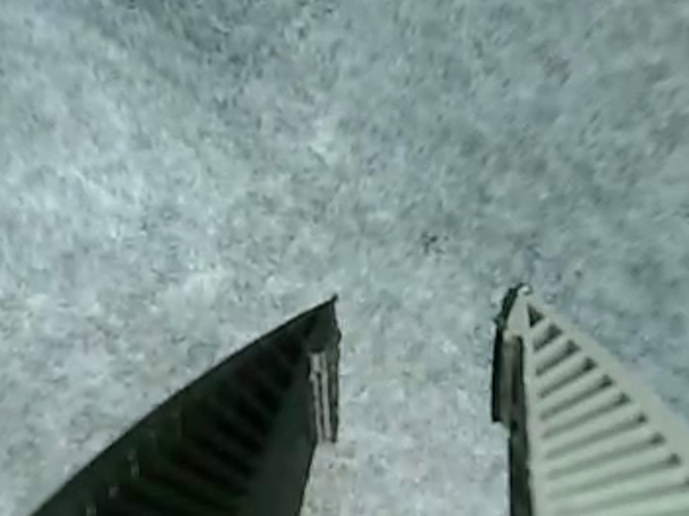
lens-to-spot at pixel (462, 89) distance:
13.3cm
the spot at pixel (358, 79) camera distance:
13.3cm
the spot at pixel (462, 89) / the spot at pixel (250, 203) distance:
3.8cm
farther item, the spot at pixel (680, 91) vs the spot at pixel (444, 428):
the spot at pixel (444, 428)
